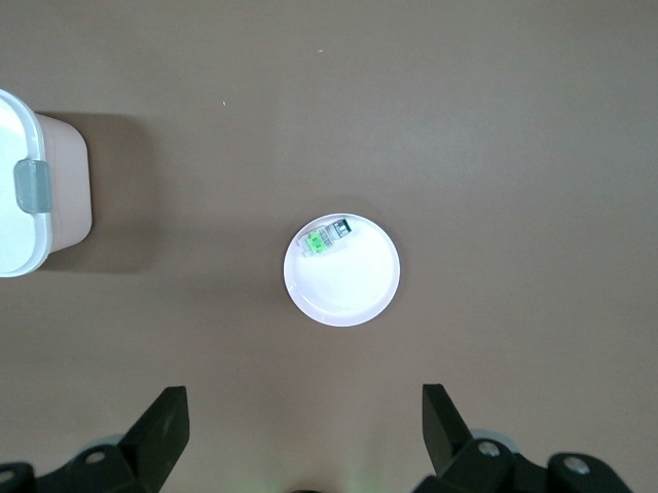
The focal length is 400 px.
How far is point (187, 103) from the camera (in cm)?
61.5
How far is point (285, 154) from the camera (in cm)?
62.4
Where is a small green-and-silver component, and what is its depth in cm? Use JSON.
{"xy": [316, 241], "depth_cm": 61.5}
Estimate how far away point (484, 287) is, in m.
0.65
